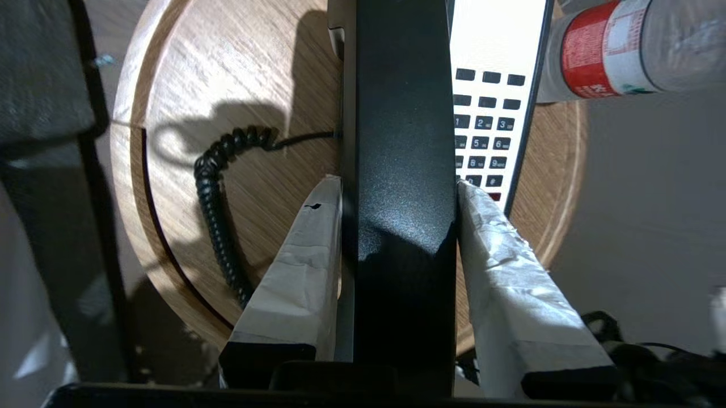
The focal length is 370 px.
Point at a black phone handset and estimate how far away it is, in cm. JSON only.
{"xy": [400, 141], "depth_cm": 10.1}
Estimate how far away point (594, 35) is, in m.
0.24
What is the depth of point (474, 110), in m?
0.26
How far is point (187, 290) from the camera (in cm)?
28.5
